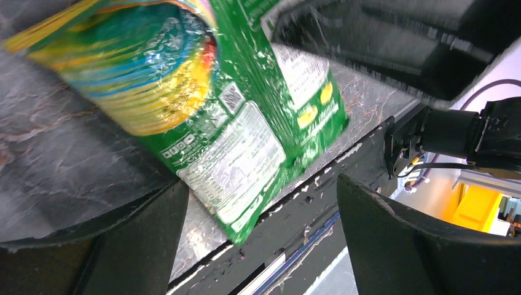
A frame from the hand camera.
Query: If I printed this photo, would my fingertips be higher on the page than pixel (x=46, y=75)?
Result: No.
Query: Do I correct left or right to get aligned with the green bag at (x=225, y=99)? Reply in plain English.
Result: The lateral correction needed for the green bag at (x=225, y=99) is to the left.
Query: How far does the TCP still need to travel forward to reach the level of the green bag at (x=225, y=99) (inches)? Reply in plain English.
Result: Moving straight along its axis, the tool tip reaches the level of the green bag at (x=225, y=99) after 0.8 inches.
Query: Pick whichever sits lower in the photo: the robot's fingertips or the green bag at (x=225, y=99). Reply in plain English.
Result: In the photo, the robot's fingertips appear lower than the green bag at (x=225, y=99).
